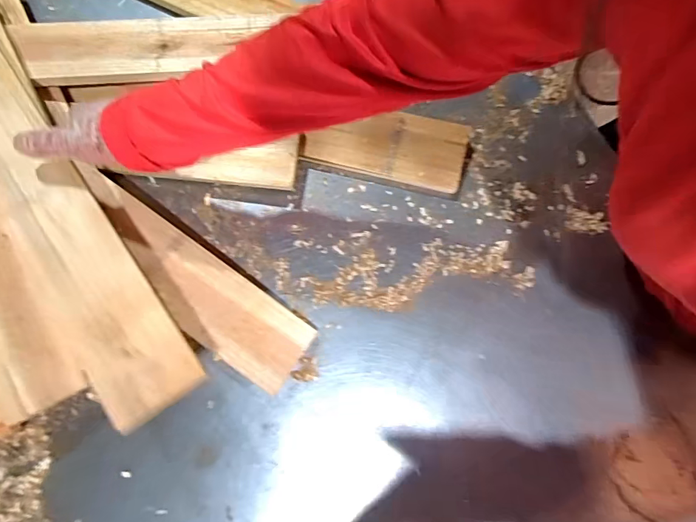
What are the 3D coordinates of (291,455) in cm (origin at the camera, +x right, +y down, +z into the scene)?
(-5.9, 19.7, 45.2)

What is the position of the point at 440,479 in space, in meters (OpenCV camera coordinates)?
(0.092, 0.220, 0.456)

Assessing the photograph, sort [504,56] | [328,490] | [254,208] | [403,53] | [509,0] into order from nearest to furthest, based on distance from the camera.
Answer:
[509,0] → [504,56] → [403,53] → [328,490] → [254,208]

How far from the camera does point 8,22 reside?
47.6cm

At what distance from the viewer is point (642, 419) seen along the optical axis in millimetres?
471

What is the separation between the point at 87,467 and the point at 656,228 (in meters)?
0.526

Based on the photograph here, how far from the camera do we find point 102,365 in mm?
363

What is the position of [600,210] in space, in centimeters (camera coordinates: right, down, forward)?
(29.0, -6.0, 50.6)

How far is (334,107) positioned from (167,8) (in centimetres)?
39.5

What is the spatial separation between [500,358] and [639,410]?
0.483ft

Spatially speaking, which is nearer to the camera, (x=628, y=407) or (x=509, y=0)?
(x=509, y=0)

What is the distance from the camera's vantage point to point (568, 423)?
1.536 ft

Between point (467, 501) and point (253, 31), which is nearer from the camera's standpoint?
point (467, 501)

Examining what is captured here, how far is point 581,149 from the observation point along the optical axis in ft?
1.717

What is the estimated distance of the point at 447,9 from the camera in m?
0.218

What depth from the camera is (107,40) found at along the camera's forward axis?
478mm

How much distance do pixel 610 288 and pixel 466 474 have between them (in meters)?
0.259

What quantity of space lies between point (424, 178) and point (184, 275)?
0.945ft

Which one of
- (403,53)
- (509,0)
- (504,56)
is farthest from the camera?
(403,53)

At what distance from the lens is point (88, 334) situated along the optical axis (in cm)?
36.8

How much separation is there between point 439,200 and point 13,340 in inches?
18.34

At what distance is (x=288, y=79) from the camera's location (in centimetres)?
30.5
